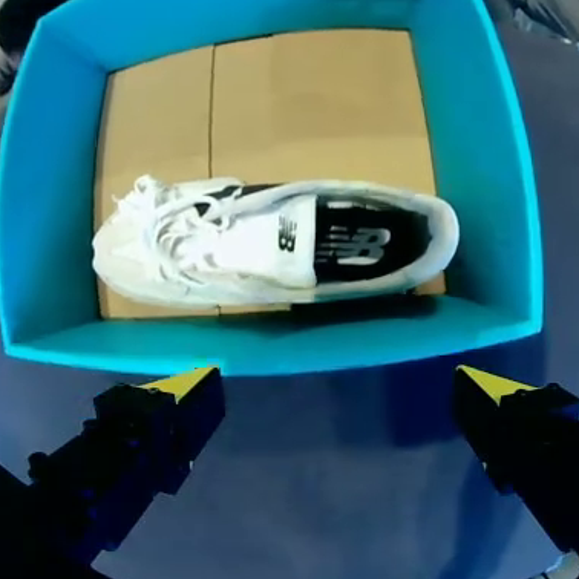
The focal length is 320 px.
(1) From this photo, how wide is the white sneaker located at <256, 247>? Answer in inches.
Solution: About 2.8 in, judging by the image.
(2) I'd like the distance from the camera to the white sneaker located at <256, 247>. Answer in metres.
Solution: 0.187 m.
